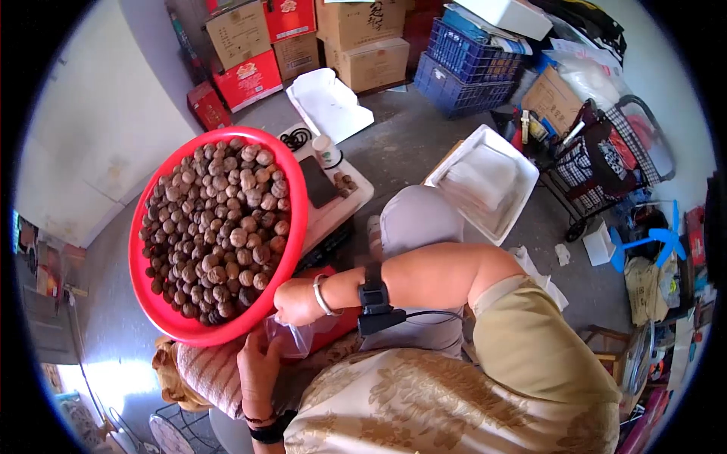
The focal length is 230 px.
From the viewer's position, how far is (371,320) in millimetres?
322

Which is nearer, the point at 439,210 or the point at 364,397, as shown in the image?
the point at 364,397

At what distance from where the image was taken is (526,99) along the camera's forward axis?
1.067 meters

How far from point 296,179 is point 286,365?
435mm

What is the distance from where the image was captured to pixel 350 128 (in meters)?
1.015

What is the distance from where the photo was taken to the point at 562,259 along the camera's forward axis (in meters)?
0.872

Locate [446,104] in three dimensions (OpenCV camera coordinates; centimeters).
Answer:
(39.9, -65.5, 103.6)

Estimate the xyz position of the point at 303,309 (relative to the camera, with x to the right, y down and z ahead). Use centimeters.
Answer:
(-8.8, 10.6, 29.4)

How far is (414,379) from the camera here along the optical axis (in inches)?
8.87

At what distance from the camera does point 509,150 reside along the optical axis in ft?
1.977

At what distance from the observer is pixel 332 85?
3.640 feet

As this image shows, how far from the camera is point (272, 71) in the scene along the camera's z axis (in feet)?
3.167

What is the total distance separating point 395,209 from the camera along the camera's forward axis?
1.189ft

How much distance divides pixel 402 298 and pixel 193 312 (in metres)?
0.433

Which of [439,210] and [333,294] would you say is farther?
[439,210]

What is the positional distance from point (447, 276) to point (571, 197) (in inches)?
41.05

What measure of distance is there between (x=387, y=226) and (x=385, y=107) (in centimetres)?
99.6

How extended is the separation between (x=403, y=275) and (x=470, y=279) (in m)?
0.085

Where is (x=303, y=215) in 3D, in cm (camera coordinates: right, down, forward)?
(-12.0, -2.9, 41.6)

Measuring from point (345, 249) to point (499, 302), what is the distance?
67.0 cm
